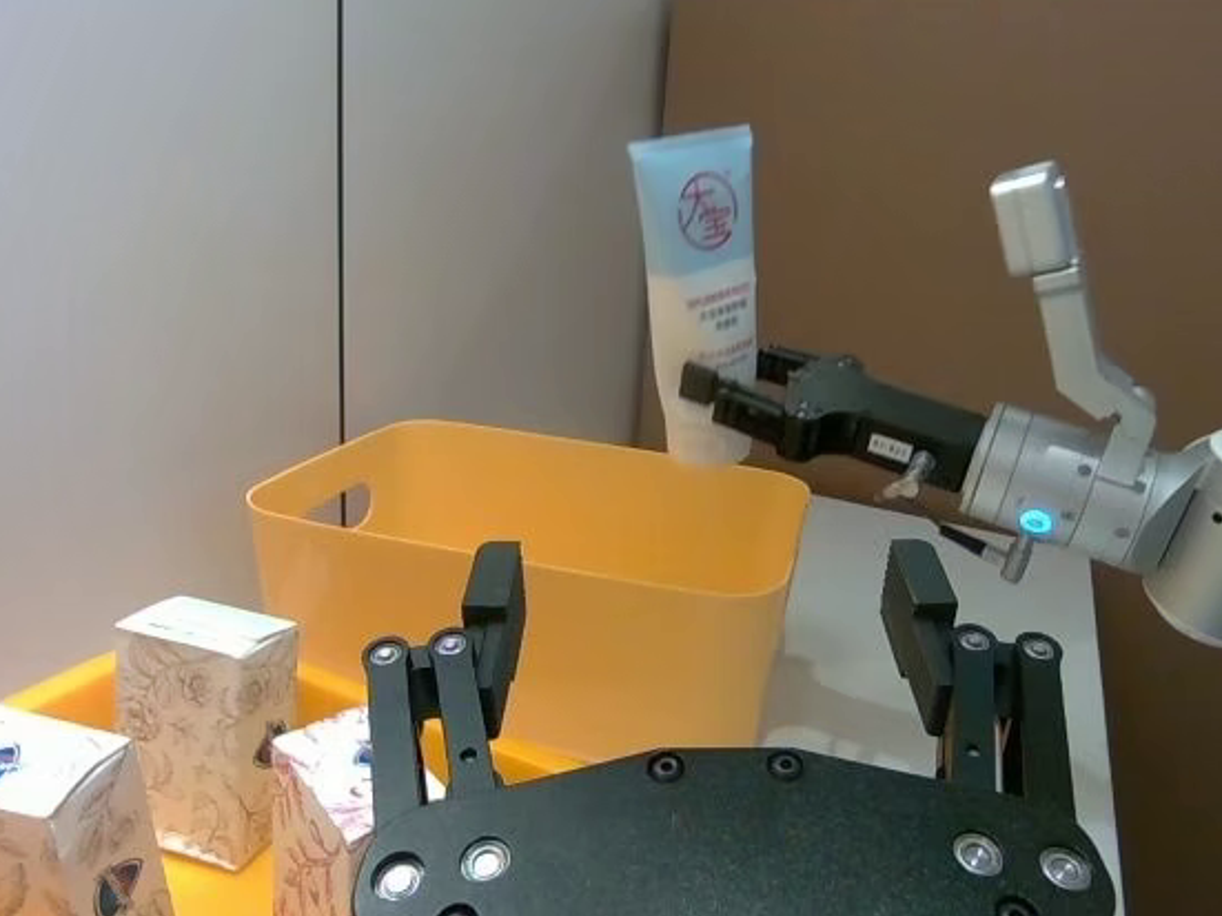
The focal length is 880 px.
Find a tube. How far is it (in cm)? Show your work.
Location: (690, 178)
Endpoints: (690, 133), (700, 461)
Apparent size = √((700 − 690)² + (461 − 133)²) = 328 px
Physical size ≈ 17.1 cm
Distance = focal length × physical size / apparent size = 880 × 17.1 / 328 = 45.9 cm
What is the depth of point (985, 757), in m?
0.145
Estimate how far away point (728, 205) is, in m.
0.442
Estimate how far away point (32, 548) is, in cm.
41.0
